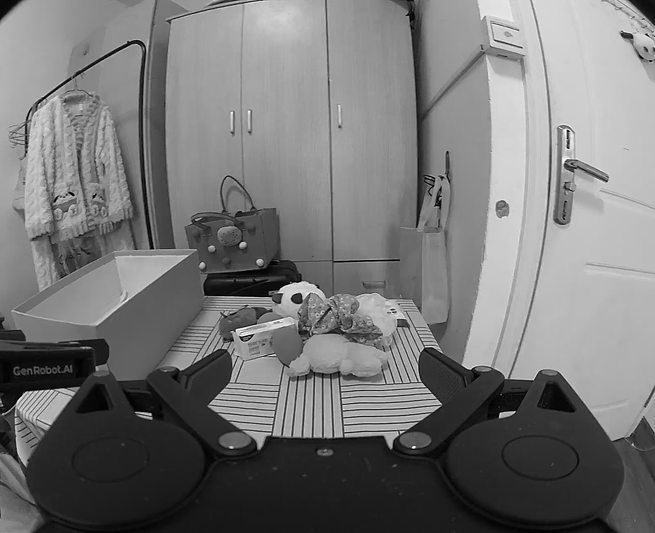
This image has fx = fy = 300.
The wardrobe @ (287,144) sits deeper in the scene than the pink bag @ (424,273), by 30 centimeters.
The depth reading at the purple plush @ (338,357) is 35 centimeters.
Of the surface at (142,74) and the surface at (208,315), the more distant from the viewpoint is the surface at (142,74).
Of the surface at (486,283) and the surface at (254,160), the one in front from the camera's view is the surface at (486,283).
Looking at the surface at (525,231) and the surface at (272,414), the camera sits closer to the surface at (272,414).
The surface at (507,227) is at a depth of 57 centimeters.
